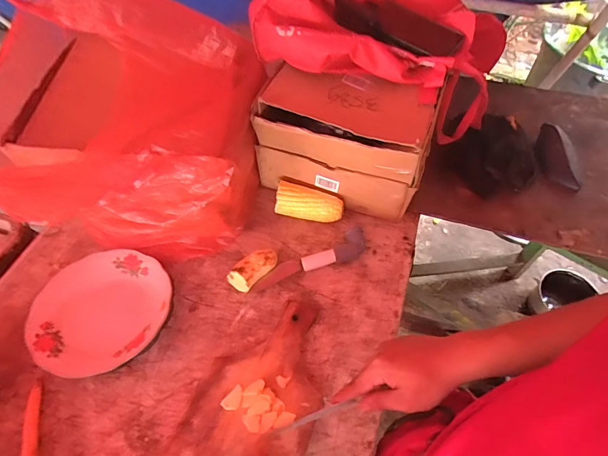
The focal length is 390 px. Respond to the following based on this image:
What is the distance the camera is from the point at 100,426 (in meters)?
0.512

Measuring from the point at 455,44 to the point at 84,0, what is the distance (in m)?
0.537

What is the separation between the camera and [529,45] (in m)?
2.135

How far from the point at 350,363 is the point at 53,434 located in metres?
0.377

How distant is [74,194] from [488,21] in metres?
0.693

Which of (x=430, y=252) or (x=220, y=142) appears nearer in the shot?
(x=220, y=142)

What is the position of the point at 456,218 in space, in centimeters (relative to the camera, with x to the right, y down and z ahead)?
(27.7, -1.6, 67.6)

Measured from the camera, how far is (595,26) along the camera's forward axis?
100.5 cm

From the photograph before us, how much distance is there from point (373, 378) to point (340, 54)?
1.466 ft

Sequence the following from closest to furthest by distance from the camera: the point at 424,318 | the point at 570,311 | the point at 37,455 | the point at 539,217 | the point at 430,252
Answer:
the point at 570,311 < the point at 37,455 < the point at 539,217 < the point at 424,318 < the point at 430,252

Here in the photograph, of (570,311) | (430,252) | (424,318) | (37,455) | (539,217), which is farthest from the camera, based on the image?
(430,252)

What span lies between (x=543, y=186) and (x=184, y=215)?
632mm

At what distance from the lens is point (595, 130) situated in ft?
2.509

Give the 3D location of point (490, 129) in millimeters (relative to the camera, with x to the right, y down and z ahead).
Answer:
(364, -192, 723)

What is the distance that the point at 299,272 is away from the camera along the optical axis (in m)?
0.609

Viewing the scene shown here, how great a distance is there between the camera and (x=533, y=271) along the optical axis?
1.458 m

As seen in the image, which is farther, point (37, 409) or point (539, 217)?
point (539, 217)

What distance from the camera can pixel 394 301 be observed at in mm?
584

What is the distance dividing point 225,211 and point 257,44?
0.853 ft

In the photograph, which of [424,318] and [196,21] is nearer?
[196,21]

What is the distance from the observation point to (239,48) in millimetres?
596

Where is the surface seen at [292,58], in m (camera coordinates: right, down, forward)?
(-0.016, -0.257, 0.594)

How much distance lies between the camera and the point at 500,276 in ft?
4.698
